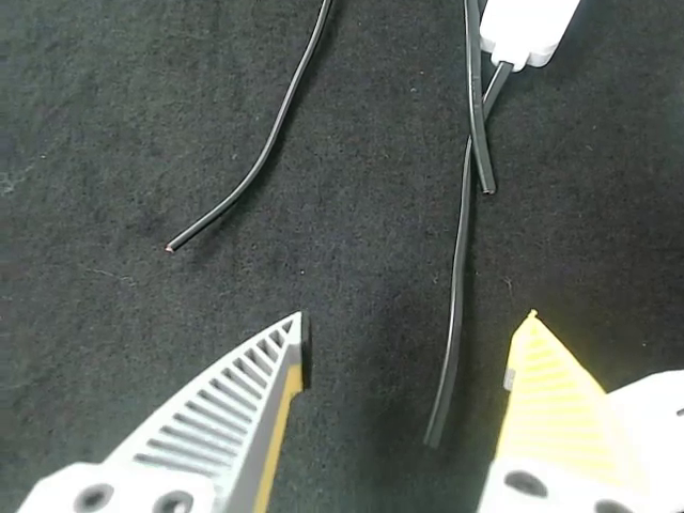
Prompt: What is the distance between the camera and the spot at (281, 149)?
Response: Approx. 0.183 m

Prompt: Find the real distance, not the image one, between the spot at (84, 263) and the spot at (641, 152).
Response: Approx. 0.201 m

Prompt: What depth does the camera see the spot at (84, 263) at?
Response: Approx. 0.177 m

